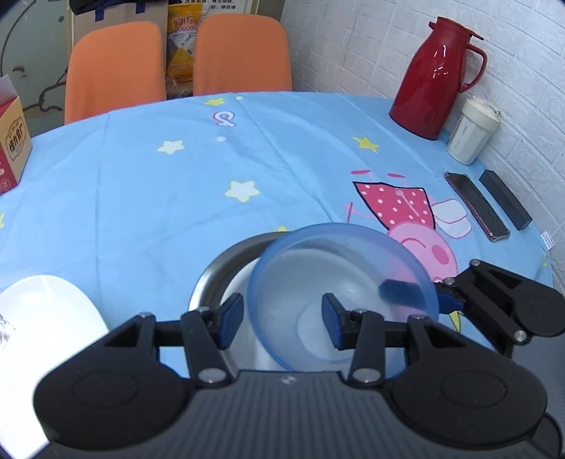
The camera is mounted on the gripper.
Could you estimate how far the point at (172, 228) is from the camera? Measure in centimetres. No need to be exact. 24 cm
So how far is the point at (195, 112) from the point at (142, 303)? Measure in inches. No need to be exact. 13 in
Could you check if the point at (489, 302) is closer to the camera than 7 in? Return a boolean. true
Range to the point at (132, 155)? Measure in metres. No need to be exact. 0.30 m
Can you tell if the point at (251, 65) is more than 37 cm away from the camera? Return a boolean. true
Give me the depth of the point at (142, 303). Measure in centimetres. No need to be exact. 18 cm
